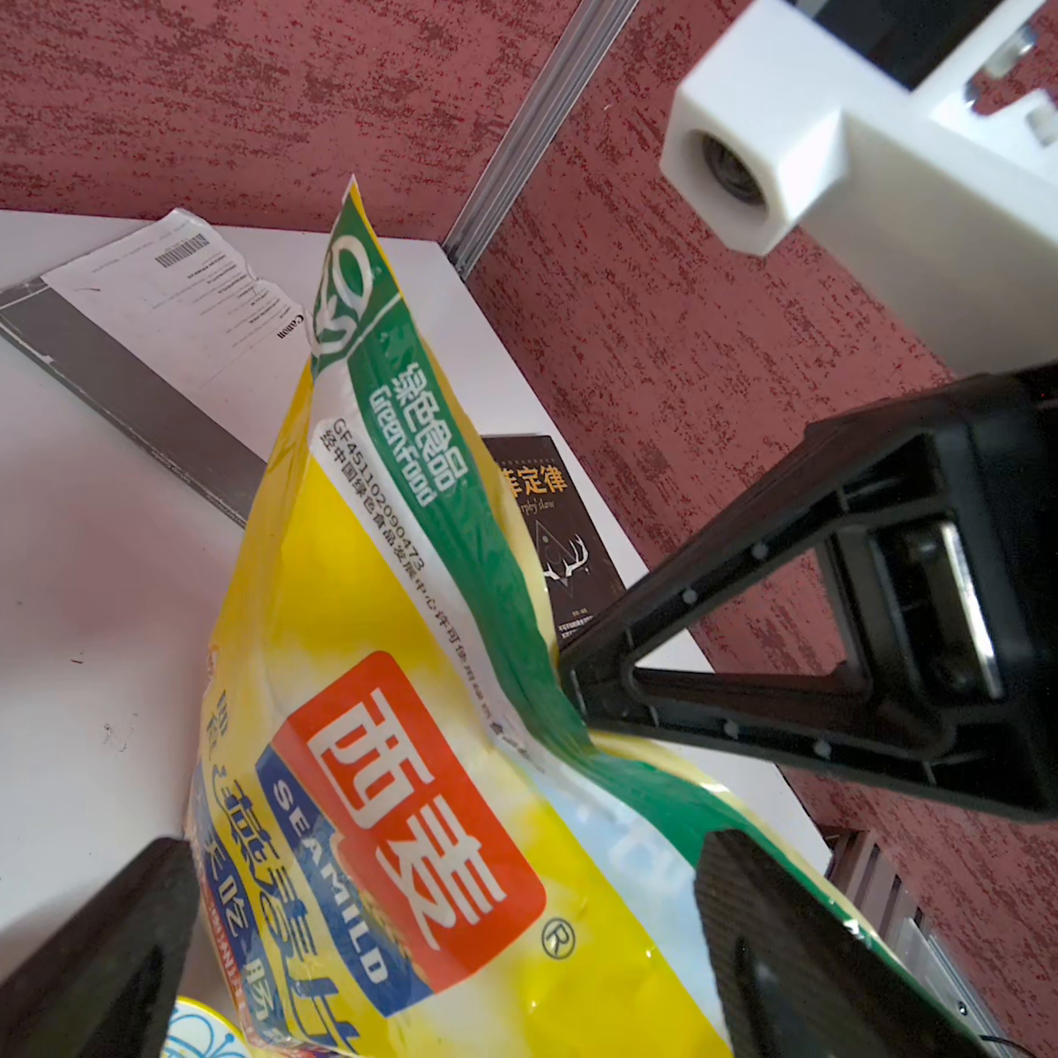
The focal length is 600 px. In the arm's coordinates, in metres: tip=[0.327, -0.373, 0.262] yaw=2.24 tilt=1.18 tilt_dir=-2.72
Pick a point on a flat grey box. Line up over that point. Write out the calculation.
Flat grey box: pixel (158, 338)
Going straight down, the gripper lands at: (249, 925)
Offset right in the picture ≈ -0.096 m
Offset up in the picture ≈ 0.325 m
Picture right, in the arm's axes = (cos(yaw), sin(yaw)) = (cos(2.24), sin(2.24)) = (-0.620, 0.784)
Picture up, in the arm's axes = (-sin(yaw), cos(yaw)) = (-0.784, -0.620)
Move = offset right × picture right + offset up × picture up = -0.096 × (-0.620, 0.784) + 0.325 × (-0.784, -0.620) = (-0.195, -0.277) m
Goal = tip + move = (0.327, -0.373) + (-0.195, -0.277) = (0.132, -0.650) m
Length of the move = √((-0.195)² + (-0.277)²) = 0.339 m
Lined up already (within 0.02 m)? 0.339 ≥ 0.02, so no
